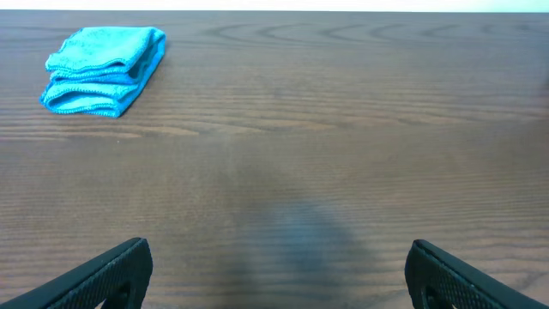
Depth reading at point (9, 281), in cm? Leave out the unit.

20.2

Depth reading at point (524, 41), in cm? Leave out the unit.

51.3

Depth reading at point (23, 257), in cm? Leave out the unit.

21.4

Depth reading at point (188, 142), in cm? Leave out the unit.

30.3

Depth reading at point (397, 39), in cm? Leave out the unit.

49.1

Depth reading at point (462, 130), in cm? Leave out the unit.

33.7

